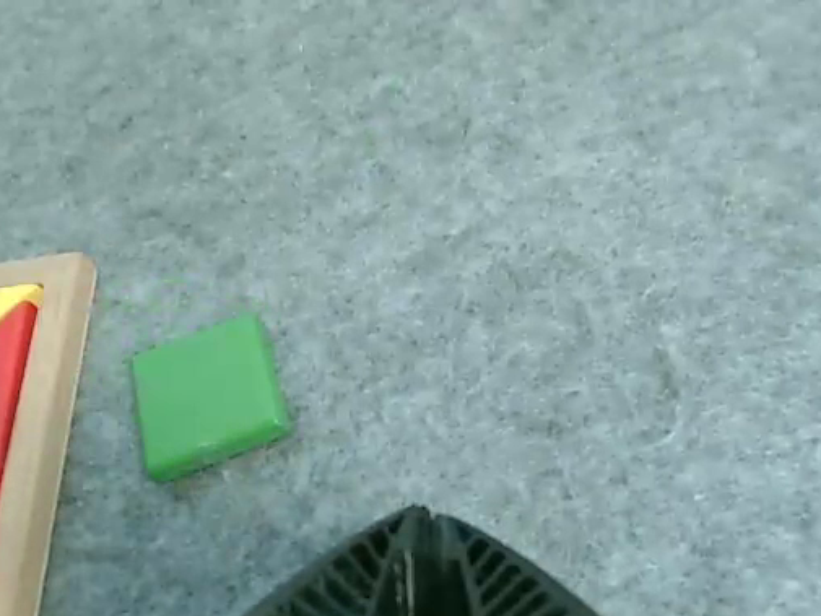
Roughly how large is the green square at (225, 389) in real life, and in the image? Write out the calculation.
Physical span ≈ 3.5 cm
Edge pixels: (140, 421), (274, 372)
Span in pixels = √((274 − 140)² + (421 − 372)²) = 143 px
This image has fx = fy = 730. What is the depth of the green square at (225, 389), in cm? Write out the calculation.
Distance from the camera = focal length × physical span / span in pixels = 730 × 3.5 / 143 = 17.9 cm
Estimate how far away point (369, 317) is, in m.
0.20
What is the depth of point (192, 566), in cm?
17.4
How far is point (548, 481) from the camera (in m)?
0.17
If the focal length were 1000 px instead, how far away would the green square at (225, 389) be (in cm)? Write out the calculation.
Distance from the camera = focal length × physical span / span in pixels = 1000 × 3.5 / 143 = 24.5 cm
